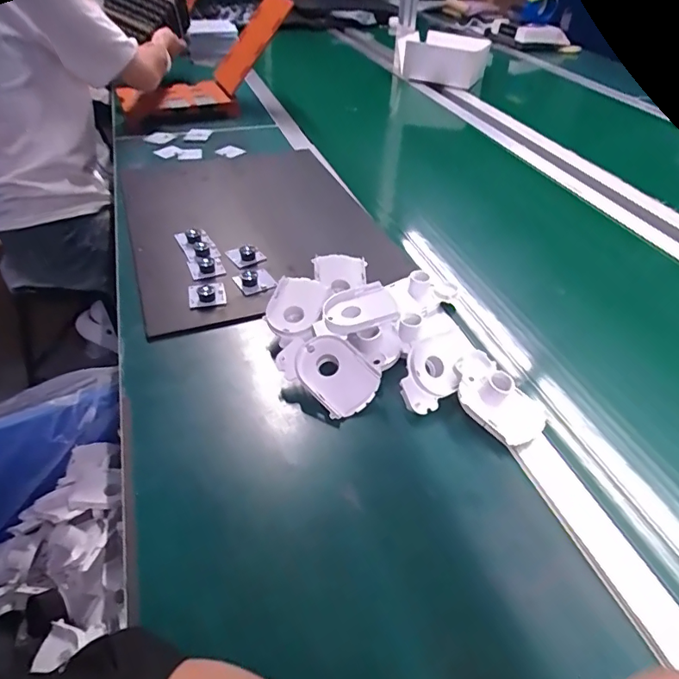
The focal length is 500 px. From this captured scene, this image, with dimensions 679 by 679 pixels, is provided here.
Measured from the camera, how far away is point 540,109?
1.90 m

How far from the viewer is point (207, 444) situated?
47.5 centimetres

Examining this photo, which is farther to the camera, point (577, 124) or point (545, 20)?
point (577, 124)

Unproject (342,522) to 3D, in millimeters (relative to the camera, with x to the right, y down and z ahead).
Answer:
(3, 169, 458)

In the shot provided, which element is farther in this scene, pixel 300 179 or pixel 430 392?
pixel 300 179

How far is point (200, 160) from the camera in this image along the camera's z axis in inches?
36.41

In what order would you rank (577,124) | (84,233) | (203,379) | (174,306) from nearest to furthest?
(203,379), (174,306), (84,233), (577,124)

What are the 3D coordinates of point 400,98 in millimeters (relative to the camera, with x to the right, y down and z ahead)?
(164, -648, 1344)

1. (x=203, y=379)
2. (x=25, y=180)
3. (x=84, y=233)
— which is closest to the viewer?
(x=203, y=379)

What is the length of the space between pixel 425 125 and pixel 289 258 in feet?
1.82

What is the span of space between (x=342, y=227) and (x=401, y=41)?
513 millimetres

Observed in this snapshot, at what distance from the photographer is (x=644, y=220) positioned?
855mm

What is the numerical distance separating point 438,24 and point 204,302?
5.876ft

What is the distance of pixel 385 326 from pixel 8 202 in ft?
2.65

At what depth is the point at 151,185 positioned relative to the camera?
34.51 inches

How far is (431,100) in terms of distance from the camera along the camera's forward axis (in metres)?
1.31

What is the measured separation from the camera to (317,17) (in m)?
1.46

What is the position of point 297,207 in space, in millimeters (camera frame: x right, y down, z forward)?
(-93, -293, 1107)

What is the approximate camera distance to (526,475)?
45.9 centimetres

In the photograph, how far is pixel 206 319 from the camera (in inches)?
23.73

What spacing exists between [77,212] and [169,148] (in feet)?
0.77

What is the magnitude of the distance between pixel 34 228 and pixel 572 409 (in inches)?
39.43

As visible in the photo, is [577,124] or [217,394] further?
[577,124]
